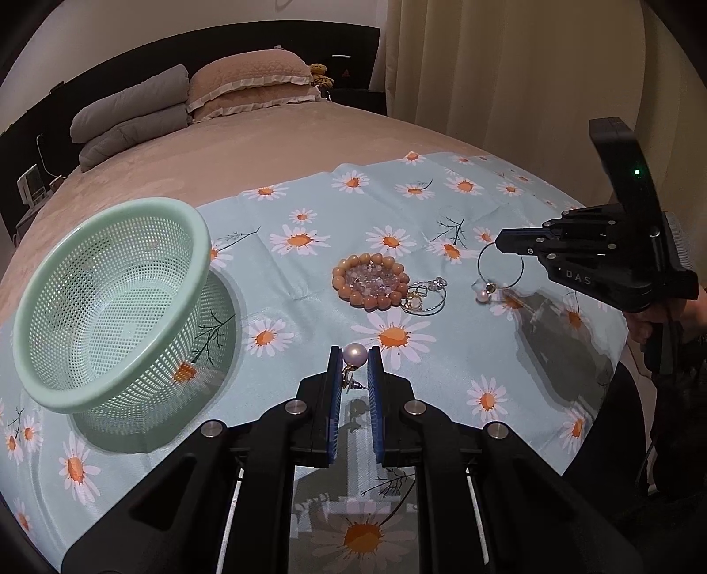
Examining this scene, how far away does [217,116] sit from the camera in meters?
1.014

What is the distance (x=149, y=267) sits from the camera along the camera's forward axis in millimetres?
233

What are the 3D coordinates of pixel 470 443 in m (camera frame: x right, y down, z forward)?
(0.035, 0.046, 0.066)

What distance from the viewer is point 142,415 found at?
139mm

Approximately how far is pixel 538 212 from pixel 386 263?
1.055 feet

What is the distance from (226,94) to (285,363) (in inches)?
55.04

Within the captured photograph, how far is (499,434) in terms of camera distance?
62 mm

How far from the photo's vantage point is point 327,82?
1.331 m

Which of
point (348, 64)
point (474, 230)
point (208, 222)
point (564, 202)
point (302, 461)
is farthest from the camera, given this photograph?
point (348, 64)

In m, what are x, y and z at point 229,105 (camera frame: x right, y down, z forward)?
(-0.607, -0.899, 1.019)

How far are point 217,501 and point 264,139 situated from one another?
0.728 metres

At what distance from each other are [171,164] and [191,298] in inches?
23.04

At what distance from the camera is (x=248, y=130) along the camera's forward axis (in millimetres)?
696

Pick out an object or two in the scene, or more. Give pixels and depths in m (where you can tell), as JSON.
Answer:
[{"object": "green mesh basket", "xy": [115, 300]}, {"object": "tan bed", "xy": [248, 150], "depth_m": 0.530}, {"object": "thin wire hoop earring", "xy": [499, 270]}, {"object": "daisy cloth", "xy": [309, 212], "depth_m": 0.340}, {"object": "orange bead bracelet", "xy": [369, 285]}, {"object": "pearl earring", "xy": [355, 354], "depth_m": 0.123}]

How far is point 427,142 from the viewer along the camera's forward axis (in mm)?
636

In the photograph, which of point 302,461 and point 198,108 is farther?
point 198,108

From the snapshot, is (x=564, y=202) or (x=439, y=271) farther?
(x=564, y=202)

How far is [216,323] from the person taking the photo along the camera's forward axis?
0.691 ft
